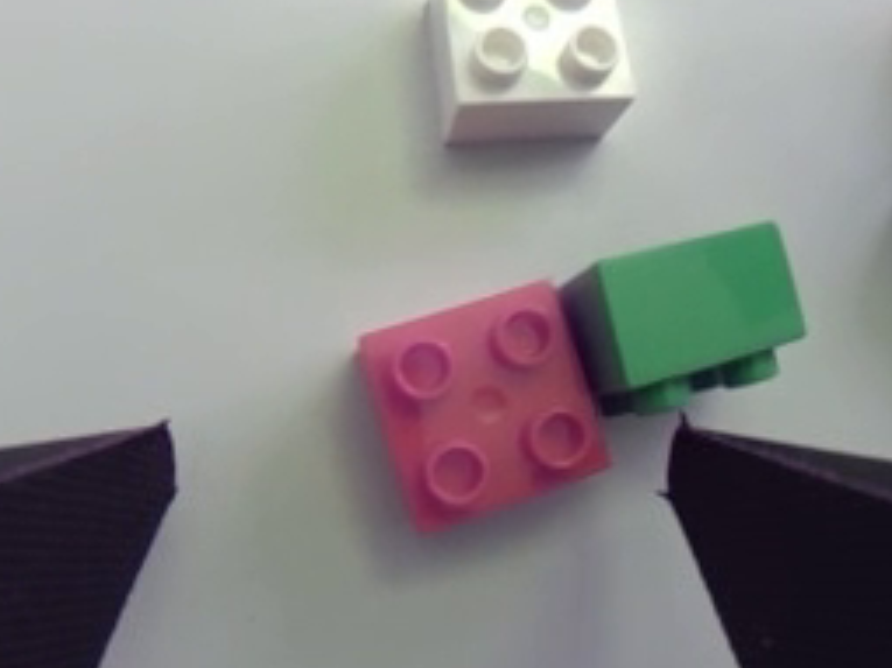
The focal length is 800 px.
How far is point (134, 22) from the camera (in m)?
0.145
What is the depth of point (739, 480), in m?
0.089
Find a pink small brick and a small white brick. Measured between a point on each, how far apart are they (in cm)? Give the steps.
Pink small brick: pixel (477, 389), depth ≈ 11.6 cm
Small white brick: pixel (526, 22), depth ≈ 13.1 cm
Difference in the image plane ≈ 6.0 cm
Depth difference = 13.1 − 11.6 = 1.5 cm
Total distance = √(difference in the image plane² + depth difference²) = √(6.0² + 1.5²) = 6.2 cm
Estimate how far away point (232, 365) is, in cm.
13.2
